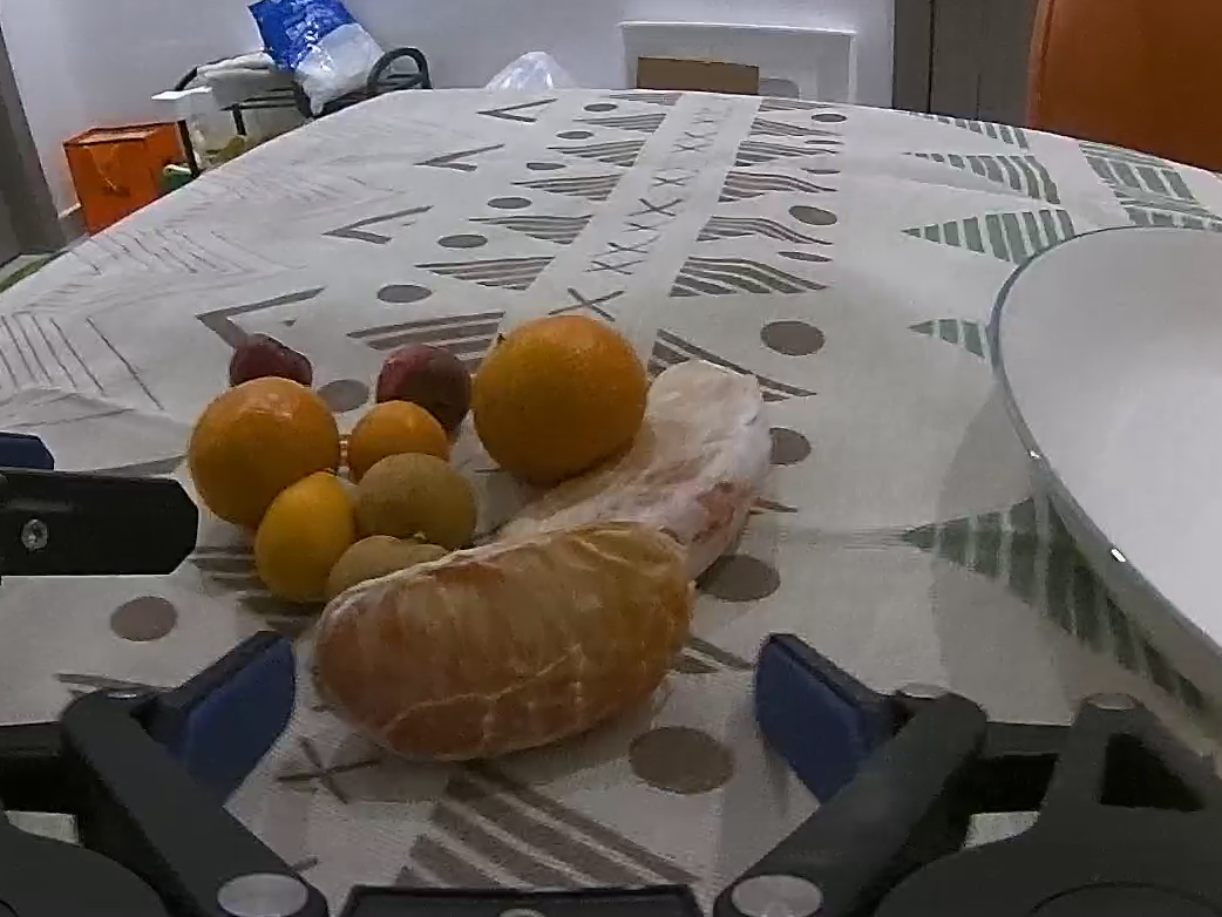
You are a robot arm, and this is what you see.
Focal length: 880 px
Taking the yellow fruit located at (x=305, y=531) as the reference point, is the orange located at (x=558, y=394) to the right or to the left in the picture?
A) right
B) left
A
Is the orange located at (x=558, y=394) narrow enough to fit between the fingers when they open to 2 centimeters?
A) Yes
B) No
B
